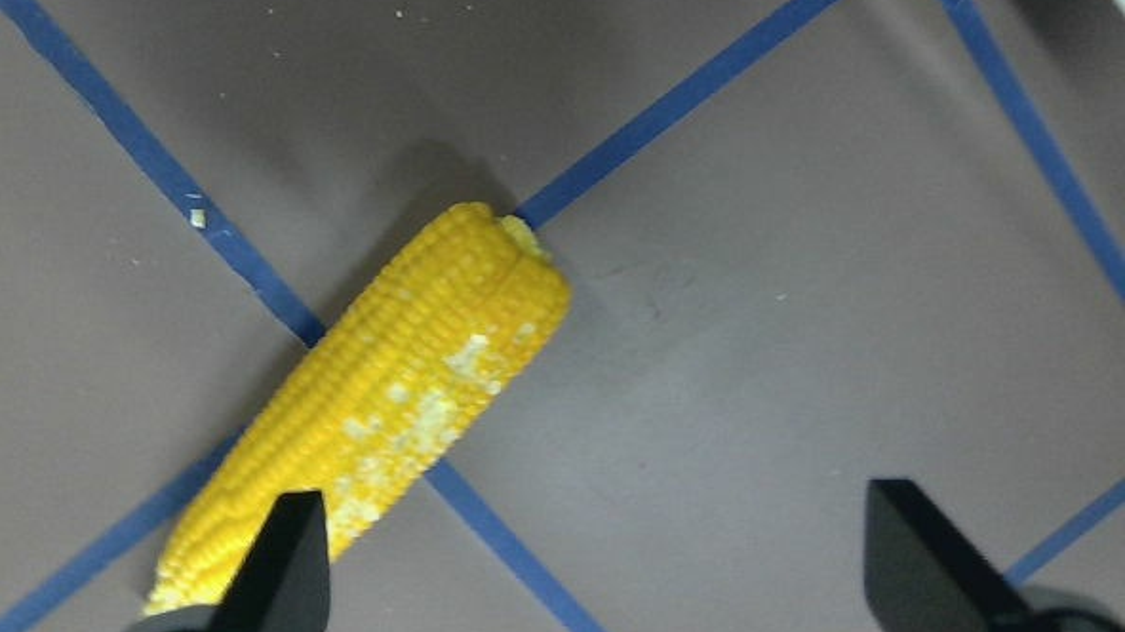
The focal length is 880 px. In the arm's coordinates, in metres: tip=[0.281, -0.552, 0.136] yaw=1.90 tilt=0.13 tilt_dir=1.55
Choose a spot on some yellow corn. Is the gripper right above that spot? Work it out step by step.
Yellow corn: at (459, 313)
Going straight down, the gripper lands at: (525, 334)
Gap right in the picture ≈ -0.019 m
Gap up in the picture ≈ 0.009 m
Picture right, in the arm's axes = (cos(yaw), sin(yaw)) = (cos(1.90), sin(1.90)) = (-0.323, 0.946)
Picture up, in the arm's axes = (-sin(yaw), cos(yaw)) = (-0.946, -0.323)
Move = gap right × picture right + gap up × picture up = -0.019 × (-0.323, 0.946) + 0.009 × (-0.946, -0.323) = (-0.002, -0.021) m
New position = tip + move = (0.281, -0.552) + (-0.002, -0.021) = (0.279, -0.573) m
Length of the move = √((-0.002)² + (-0.021)²) = 0.021 m
Lined up (within 0.02 m)? 0.021 ≥ 0.02, so no
